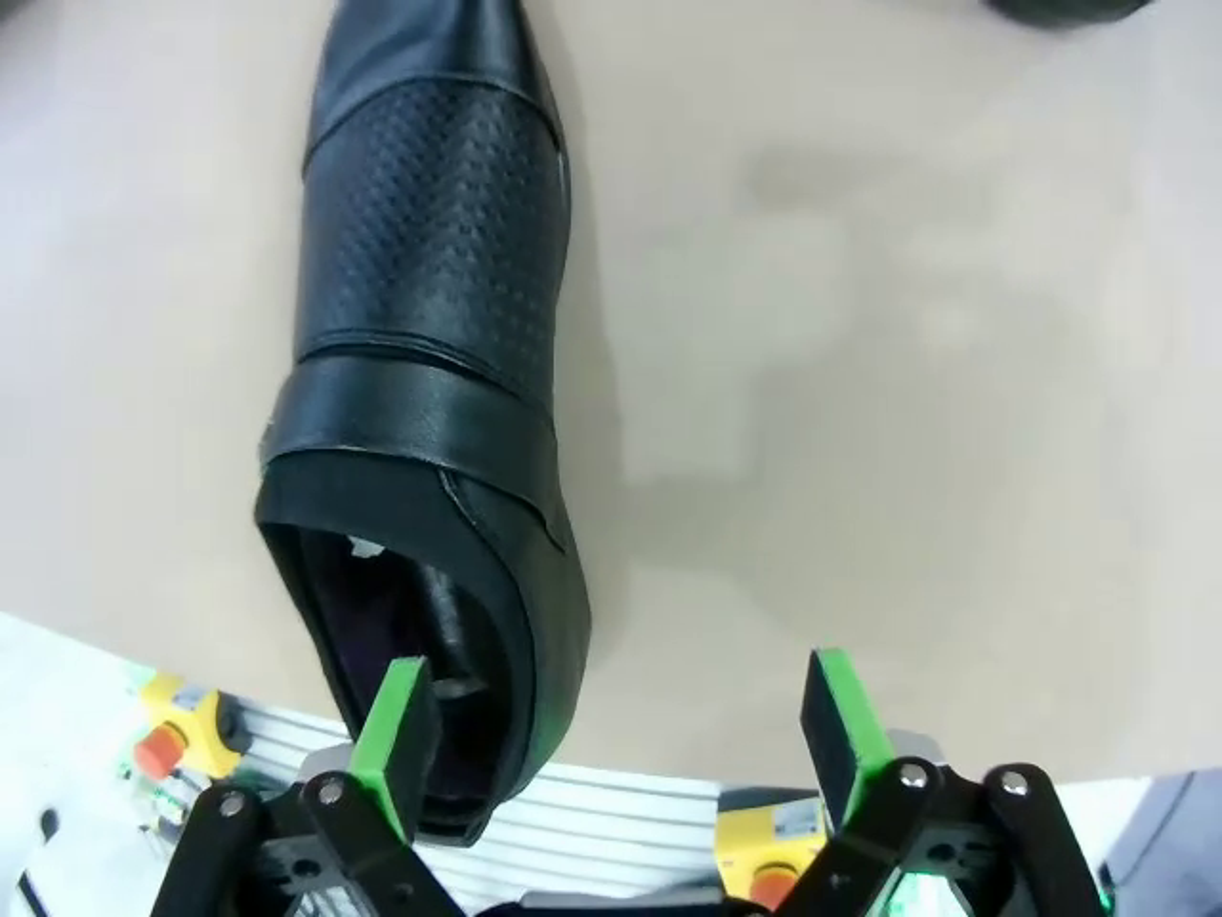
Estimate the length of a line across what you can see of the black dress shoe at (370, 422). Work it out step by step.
True span ≈ 7.1 cm
Opposite edges: (269, 427), (550, 414)
Span in pixels = sqrt((550 - 269)^2 + (427 - 414)^2) = 281 px
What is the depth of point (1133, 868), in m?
0.401
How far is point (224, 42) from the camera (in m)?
0.199
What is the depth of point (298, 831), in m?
0.087
